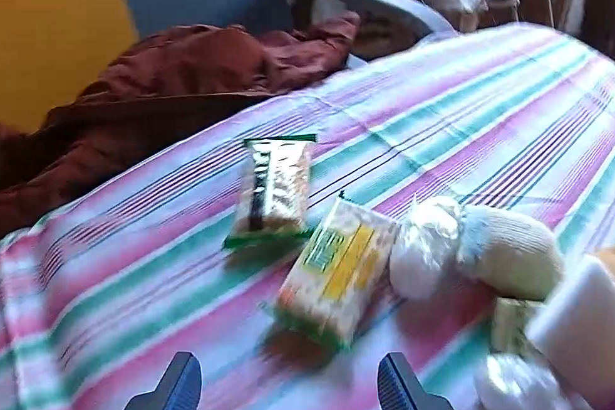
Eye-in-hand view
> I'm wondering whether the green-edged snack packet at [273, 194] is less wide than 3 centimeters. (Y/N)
N.
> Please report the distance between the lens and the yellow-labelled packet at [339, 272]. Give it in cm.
22.9 centimeters.
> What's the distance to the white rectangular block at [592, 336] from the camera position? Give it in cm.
15.3 centimeters.
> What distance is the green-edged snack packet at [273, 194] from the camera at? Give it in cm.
27.0 centimeters.
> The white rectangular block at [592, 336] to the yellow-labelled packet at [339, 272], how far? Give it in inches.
6.0 inches.
